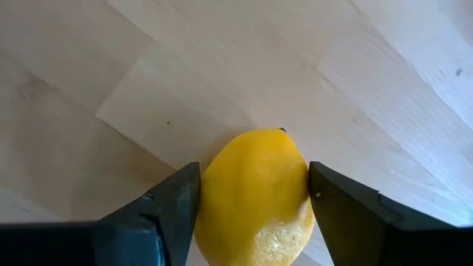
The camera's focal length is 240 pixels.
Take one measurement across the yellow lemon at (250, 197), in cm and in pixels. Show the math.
True span ≈ 4.5 cm
Edge pixels: (200, 197), (308, 197)
Span in pixels = 308 - 200 = 108 px
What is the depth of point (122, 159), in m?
0.117
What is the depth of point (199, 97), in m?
0.124
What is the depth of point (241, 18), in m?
0.126
